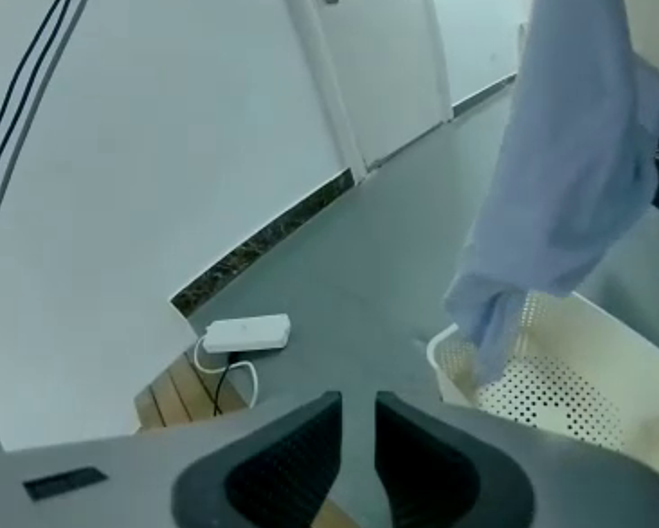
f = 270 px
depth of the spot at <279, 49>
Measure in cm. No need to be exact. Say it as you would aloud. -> eighty-seven centimetres
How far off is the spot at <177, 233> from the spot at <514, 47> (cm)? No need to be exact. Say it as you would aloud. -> four hundred twelve centimetres
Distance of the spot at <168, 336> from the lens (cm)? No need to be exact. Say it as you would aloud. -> eighty-nine centimetres
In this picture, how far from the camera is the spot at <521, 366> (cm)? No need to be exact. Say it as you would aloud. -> forty centimetres
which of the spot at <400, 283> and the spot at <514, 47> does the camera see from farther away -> the spot at <514, 47>
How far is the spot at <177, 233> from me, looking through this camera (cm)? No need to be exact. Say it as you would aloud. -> eighty-four centimetres
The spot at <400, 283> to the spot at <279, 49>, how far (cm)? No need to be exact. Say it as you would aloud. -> ninety-six centimetres
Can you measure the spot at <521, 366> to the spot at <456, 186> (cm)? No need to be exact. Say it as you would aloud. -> seventy-eight centimetres
